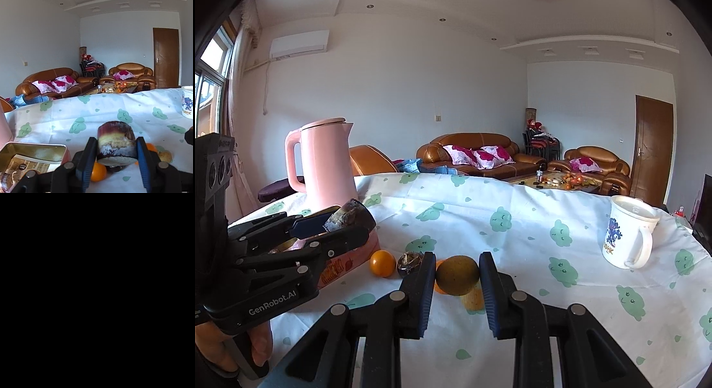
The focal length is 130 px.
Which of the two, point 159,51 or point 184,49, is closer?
point 184,49

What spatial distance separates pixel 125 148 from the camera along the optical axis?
0.095 m

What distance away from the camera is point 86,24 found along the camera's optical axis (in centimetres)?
437.0

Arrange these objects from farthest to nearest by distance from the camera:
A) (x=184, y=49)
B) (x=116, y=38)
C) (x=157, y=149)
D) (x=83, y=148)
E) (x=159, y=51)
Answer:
(x=116, y=38) → (x=159, y=51) → (x=184, y=49) → (x=83, y=148) → (x=157, y=149)

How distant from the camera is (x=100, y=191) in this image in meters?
0.157

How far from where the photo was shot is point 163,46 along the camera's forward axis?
3648 mm

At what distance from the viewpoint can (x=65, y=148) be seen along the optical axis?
209 millimetres

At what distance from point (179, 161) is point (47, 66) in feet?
11.427

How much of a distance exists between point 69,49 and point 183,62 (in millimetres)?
3706

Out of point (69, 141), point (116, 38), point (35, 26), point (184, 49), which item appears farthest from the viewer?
point (116, 38)

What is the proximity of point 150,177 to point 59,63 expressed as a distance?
12.820ft

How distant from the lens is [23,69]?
252.0 cm

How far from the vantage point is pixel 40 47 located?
2.914 m

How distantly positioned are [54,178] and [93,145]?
4.5 cm

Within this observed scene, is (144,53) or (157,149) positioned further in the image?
(144,53)

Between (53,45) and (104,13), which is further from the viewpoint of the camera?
(104,13)

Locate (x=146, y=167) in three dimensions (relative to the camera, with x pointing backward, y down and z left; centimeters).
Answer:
(-7.0, 4.6, -3.1)

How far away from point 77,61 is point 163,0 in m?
3.487

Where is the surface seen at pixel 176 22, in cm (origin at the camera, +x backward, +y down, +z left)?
(-323.5, -258.1, -253.5)

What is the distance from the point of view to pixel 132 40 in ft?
12.965

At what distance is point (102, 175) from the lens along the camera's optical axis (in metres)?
0.174

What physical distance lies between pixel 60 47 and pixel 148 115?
12.547 ft

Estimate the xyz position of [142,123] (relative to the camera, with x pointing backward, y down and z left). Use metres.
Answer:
(-0.353, 0.077, -0.132)
